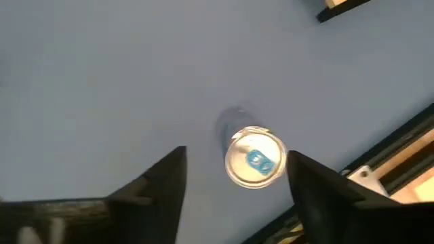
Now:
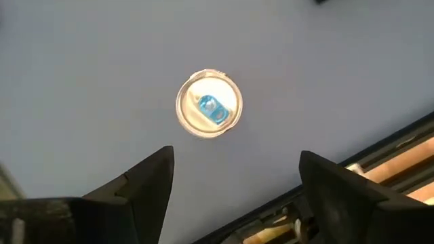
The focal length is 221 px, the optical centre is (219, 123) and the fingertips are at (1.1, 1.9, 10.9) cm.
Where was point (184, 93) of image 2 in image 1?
[232, 150]
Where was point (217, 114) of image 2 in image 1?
[264, 166]
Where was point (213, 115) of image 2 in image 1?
[261, 167]
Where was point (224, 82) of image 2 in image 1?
[268, 137]
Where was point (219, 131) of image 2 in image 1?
[266, 180]
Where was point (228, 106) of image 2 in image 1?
[273, 159]
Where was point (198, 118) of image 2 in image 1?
[246, 171]
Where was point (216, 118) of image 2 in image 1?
[263, 170]
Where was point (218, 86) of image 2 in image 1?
[263, 141]
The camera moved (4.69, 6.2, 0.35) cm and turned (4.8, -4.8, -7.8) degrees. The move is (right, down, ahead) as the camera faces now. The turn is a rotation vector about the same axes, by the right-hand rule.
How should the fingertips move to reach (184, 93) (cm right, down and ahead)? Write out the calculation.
In image 1: (232, 150)
Lens distortion: small
Without the rotation = (232, 150) rotated by (-4.8, 4.8, 7.8) degrees = (246, 172)
Shift in y = 172 - 93 = 79 px
Pixels from centre = 172 - 123 = 49 px
Depth = (focal length × move down - pixels from centre × move ahead) / shift = (221 × 6.2 - 49 × 0.35) / 79 = (1370.2 - 17.15) / 79 = 1353.05 / 79 = 17.1 cm
Right of the camera = (x - centre x) × depth / focal length = (184 - 219) × 17.1 / 221 = -2.7 cm
Down from the camera = (y - centre y) × depth / focal length = (93 - 123) × 17.1 / 221 = -2.3 cm
Offset = (right, down, depth) - fingertips = (-2.7, -2.3, 17.1) - (1.1, 1.9, 10.9) = (-3.8, -4.2, 6.2) cm
Between the fingers? no
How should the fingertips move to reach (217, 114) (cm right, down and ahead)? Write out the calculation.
In image 1: (264, 166)
Lens distortion: small
Without the rotation = (264, 166) rotated by (-4.8, 4.8, 7.8) degrees = (277, 194)
Shift in y = 194 - 114 = 80 px
Pixels from centre = 194 - 123 = 71 px
Depth = (focal length × move down - pixels from centre × move ahead) / shift = (221 × 6.2 - 71 × 0.35) / 80 = (1370.2 - 24.85) / 80 = 1345.35 / 80 = 16.8 cm
Right of the camera = (x - centre x) × depth / focal length = (217 - 219) × 16.8 / 221 = -0.2 cm
Down from the camera = (y - centre y) × depth / focal length = (114 - 123) × 16.8 / 221 = -0.7 cm
Offset = (right, down, depth) - fingertips = (-0.2, -0.7, 16.8) - (1.1, 1.9, 10.9) = (-1.3, -2.6, 5.9) cm
Between the fingers? no
